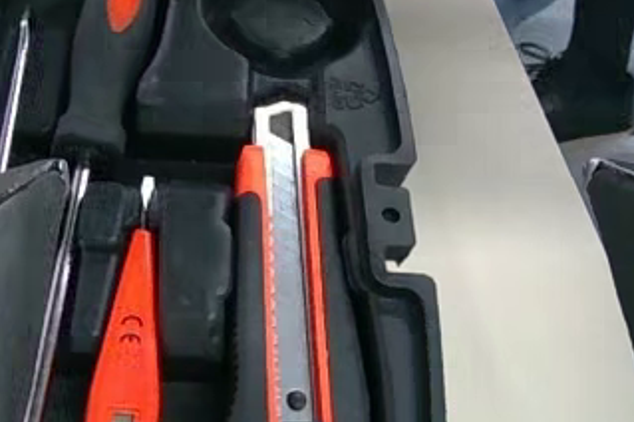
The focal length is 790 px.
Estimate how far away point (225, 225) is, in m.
0.215
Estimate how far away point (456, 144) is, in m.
0.265
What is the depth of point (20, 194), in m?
0.085
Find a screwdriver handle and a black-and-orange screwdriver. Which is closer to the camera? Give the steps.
Screwdriver handle: at (114, 36), depth: about 24.2 cm
Black-and-orange screwdriver: at (122, 413), depth: about 18.0 cm
Compare the depths: 18.0 < 24.2
Closer to the camera: black-and-orange screwdriver
